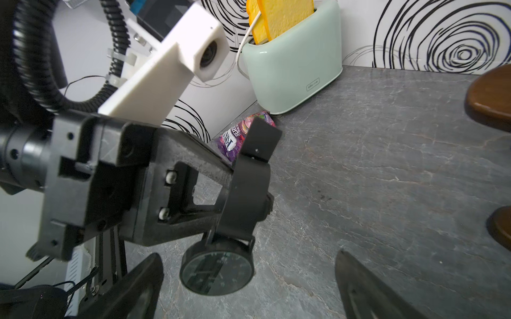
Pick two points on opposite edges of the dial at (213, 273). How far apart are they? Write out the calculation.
Physical size ≈ 3.9 cm
Edges: (180, 273), (253, 273)
Size in pixels = 253 - 180 = 73 px
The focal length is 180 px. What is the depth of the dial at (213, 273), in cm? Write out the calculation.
Depth = focal length × physical size / size in pixels = 180 × 3.9 / 73 = 9.6 cm
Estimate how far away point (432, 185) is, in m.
0.246
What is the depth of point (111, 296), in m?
0.066
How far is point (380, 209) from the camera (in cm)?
25.1
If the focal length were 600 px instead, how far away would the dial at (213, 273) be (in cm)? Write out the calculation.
Depth = focal length × physical size / size in pixels = 600 × 3.9 / 73 = 32.1 cm
